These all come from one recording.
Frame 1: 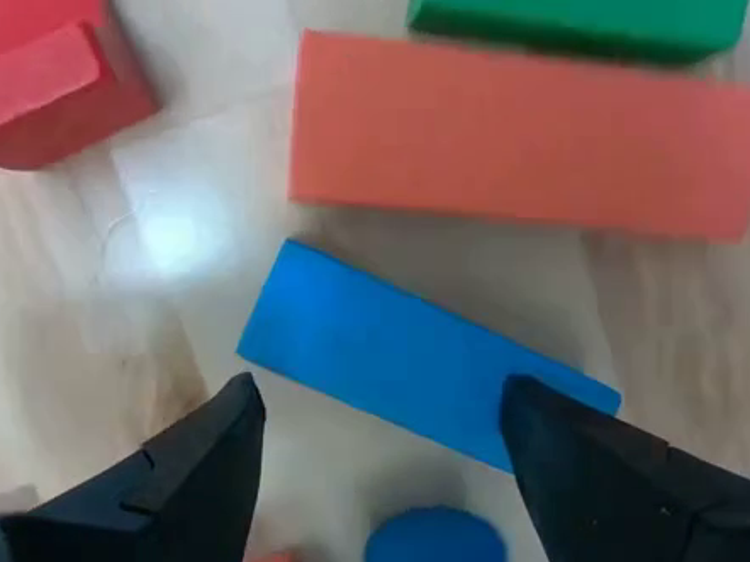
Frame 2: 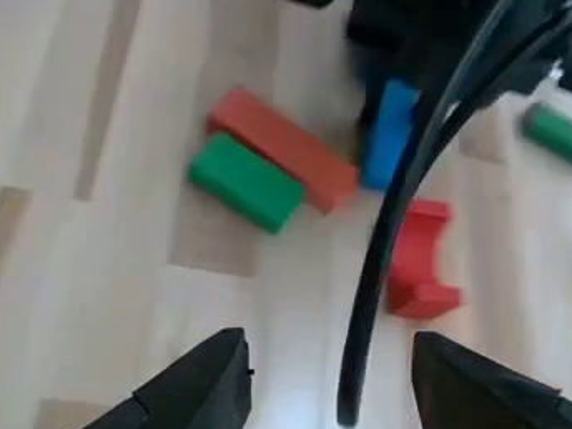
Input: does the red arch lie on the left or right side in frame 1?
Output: Left.
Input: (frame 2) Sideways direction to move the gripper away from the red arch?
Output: Left.
